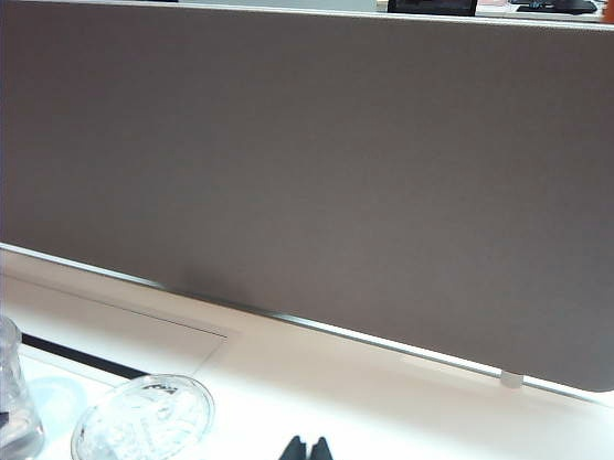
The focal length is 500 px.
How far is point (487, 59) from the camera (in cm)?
36.4
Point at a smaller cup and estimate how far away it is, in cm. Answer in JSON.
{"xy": [137, 441], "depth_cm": 34.5}
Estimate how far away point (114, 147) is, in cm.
54.5
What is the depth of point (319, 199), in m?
0.48
